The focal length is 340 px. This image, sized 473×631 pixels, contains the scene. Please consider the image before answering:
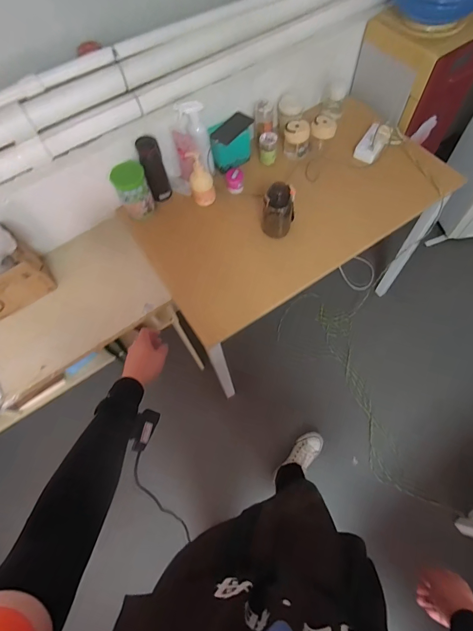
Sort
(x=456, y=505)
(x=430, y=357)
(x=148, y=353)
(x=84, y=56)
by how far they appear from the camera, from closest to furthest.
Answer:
(x=148, y=353)
(x=84, y=56)
(x=456, y=505)
(x=430, y=357)

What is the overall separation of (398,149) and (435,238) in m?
0.89

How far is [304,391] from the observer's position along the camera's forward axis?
157.8cm

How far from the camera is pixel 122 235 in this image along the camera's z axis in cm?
103.4

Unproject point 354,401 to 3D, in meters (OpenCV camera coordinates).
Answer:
(0.517, 0.374, 1.487)

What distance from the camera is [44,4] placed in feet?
3.86

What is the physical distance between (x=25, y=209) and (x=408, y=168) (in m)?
1.20

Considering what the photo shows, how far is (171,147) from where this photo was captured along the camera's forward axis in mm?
1102

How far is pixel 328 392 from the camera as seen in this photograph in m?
1.54

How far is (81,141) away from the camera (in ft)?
3.23

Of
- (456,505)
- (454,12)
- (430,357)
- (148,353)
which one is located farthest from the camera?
(430,357)

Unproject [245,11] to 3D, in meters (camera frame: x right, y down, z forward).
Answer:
(0.028, -0.975, 1.092)

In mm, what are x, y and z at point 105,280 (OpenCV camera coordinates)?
(-379, -100, 981)

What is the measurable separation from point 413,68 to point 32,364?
1498 mm

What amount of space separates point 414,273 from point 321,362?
949 millimetres

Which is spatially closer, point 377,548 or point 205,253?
point 205,253

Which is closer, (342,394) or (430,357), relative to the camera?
(342,394)

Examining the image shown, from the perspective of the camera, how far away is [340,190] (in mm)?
1121

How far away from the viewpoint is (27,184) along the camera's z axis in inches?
38.67

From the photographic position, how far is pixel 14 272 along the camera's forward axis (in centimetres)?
91.6

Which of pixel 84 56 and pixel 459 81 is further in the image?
pixel 459 81

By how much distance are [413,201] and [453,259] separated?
1121 millimetres

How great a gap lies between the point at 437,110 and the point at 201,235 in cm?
103.2
